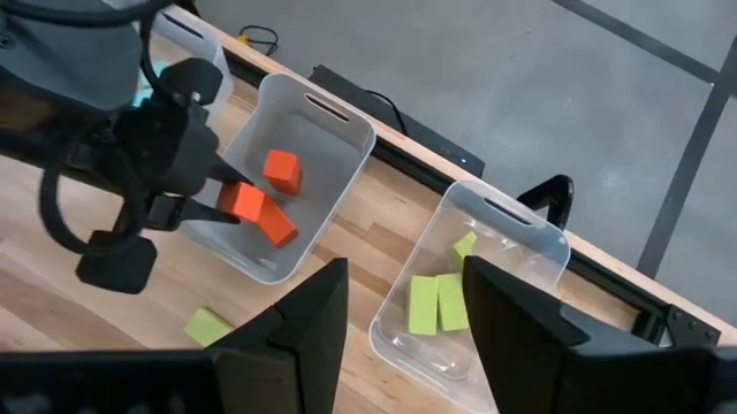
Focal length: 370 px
the block at pixel <423, 283> in-plane gripper correction	right: 0.041 metres and down: 0.165 metres
camera range to the block at pixel <423, 283>	0.408 metres
